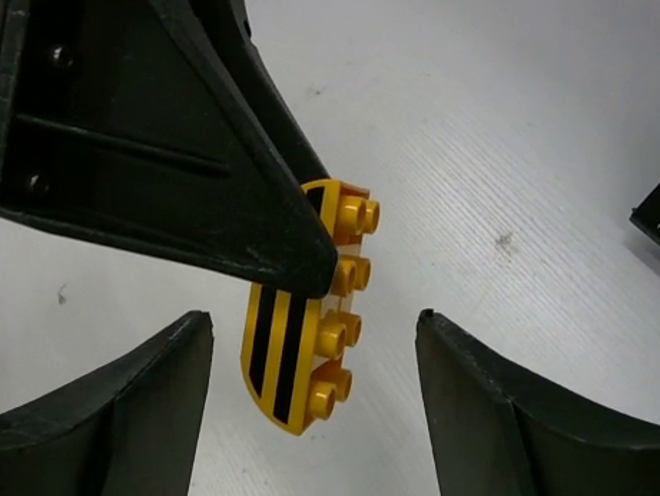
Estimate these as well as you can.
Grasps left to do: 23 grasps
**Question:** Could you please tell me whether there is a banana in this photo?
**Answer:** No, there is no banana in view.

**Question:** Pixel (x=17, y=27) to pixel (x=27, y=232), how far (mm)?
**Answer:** 442

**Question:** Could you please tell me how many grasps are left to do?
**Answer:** 23 grasps

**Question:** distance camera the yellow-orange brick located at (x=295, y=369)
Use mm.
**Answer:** 139

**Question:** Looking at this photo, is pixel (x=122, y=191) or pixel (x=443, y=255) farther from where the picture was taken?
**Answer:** pixel (x=443, y=255)

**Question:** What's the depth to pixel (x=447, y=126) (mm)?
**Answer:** 412

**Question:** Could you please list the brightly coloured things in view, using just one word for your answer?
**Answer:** Brick

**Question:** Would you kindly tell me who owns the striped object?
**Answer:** I'm sorry, but I can't tell from the photo who owns it.

